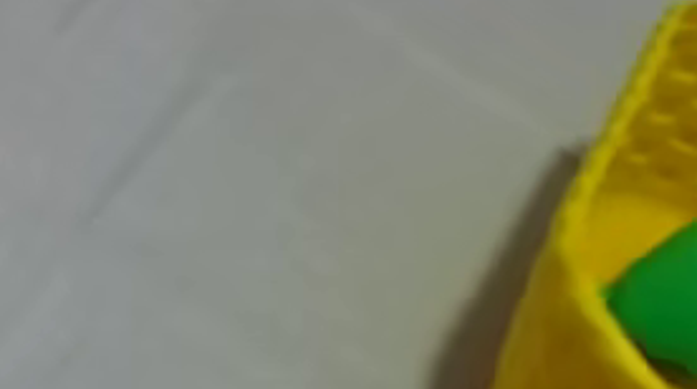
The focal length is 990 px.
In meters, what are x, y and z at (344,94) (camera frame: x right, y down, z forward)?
(-0.002, -0.039, 0.381)

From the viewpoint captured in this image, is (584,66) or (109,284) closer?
(109,284)

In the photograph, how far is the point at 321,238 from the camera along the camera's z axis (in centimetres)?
33.7

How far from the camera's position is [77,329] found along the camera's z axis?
283 millimetres

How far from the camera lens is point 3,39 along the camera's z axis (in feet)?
1.096

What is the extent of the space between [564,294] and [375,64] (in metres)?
0.184

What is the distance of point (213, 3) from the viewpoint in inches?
15.04

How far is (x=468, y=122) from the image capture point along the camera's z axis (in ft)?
1.307

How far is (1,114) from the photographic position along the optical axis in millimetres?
316

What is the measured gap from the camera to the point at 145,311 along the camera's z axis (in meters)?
0.296

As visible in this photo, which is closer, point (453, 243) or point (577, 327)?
point (577, 327)

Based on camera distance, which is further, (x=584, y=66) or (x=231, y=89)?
(x=584, y=66)

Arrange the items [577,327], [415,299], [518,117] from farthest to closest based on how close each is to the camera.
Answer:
[518,117] > [415,299] > [577,327]

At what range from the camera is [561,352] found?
0.241m

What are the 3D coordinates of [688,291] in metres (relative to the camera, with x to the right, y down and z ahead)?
(0.121, 0.034, 0.334)

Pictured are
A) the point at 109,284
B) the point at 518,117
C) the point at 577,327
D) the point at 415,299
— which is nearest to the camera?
the point at 577,327

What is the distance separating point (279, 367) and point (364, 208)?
75mm

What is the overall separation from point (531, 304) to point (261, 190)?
11.9 centimetres

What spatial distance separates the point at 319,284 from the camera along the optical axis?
0.326m

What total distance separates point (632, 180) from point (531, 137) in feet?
0.152

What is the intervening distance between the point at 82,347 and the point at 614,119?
16.7cm

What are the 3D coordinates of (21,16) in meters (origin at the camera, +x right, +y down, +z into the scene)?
(-0.120, -0.066, 0.343)

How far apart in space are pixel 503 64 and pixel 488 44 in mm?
12
